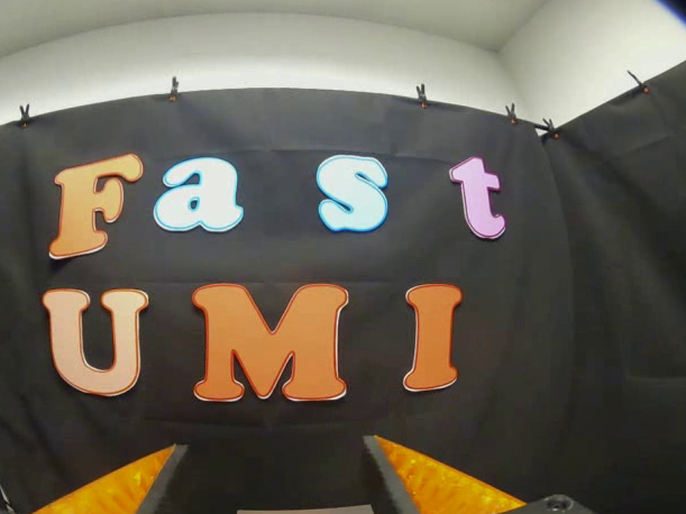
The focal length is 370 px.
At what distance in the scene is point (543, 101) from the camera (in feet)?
6.014

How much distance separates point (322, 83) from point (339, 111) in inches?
11.82

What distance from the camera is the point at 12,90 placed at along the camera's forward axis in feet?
3.268

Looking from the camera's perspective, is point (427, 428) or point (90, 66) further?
point (90, 66)

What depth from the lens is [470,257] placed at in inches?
43.91

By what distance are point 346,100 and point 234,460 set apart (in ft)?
4.475

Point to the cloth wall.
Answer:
[600, 331]

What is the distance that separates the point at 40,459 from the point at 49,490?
0.131 meters

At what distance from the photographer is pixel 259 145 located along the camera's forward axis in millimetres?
1059

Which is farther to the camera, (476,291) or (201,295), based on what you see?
(476,291)

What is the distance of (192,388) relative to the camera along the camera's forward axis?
785mm

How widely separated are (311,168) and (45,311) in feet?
2.966

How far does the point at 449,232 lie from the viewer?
1.118 m

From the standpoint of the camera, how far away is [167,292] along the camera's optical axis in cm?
84.0

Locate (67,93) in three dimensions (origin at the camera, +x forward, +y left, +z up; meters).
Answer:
(1.058, 1.057, 0.838)

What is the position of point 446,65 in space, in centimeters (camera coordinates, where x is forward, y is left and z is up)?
(171.1, -61.6, 120.8)

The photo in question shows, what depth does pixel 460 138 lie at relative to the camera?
4.391 feet
